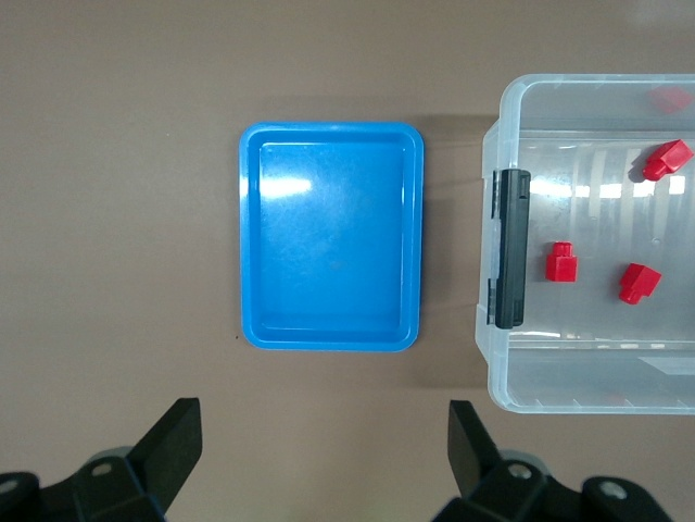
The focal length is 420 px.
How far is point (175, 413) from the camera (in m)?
0.14
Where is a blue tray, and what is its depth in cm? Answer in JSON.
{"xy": [331, 190], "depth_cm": 63.3}
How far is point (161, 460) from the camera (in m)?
0.12
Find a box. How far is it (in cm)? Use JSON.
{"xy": [566, 348], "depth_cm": 65.2}
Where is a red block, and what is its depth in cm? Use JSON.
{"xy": [641, 280], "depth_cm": 60.8}
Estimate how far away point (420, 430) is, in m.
0.68
